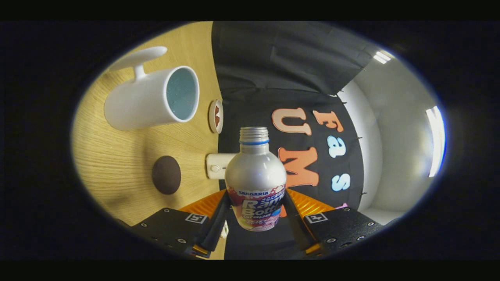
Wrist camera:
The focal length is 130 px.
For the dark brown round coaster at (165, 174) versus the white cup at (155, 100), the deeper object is the dark brown round coaster.
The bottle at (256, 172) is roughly 5.8 cm across.
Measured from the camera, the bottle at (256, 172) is 10.5 cm away.
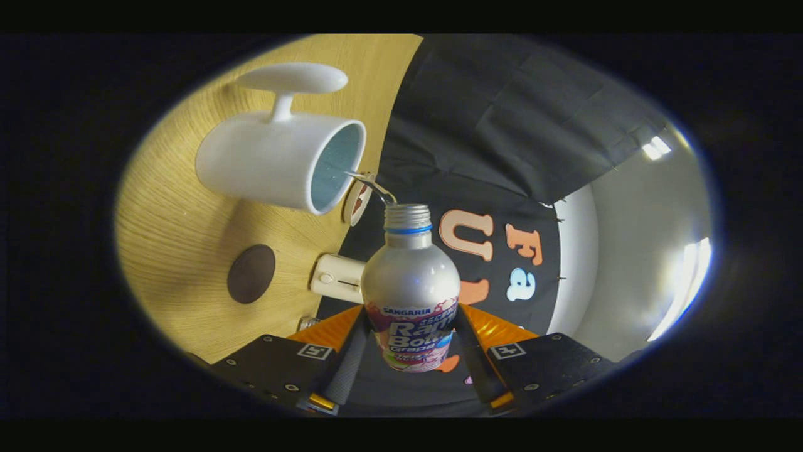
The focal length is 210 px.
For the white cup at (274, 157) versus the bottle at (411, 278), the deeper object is the bottle.
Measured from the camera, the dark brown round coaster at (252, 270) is 18.7 cm away.
